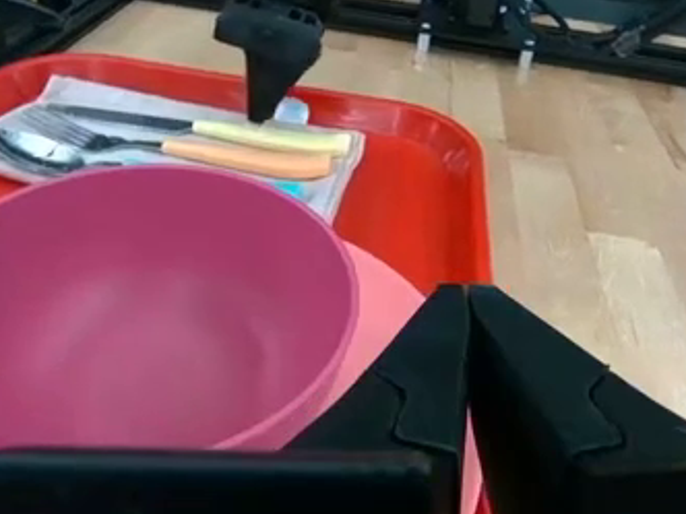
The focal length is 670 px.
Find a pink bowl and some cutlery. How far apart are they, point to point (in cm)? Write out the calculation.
Pink bowl: at (122, 314), depth: about 28.6 cm
Cutlery: at (298, 166), depth: about 44.7 cm
Offset across the image: about 9.1 cm
Depth offset = 44.7 - 28.6 = 16.1 cm
Straight-line distance = sqrt(offset across the image^2 + depth offset^2) = sqrt(9.1^2 + 16.1^2) = 18.5 cm
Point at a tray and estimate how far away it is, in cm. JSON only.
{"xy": [412, 215], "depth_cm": 43.8}
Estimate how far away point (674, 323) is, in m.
0.39
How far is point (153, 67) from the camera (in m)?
0.52
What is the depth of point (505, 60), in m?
0.70
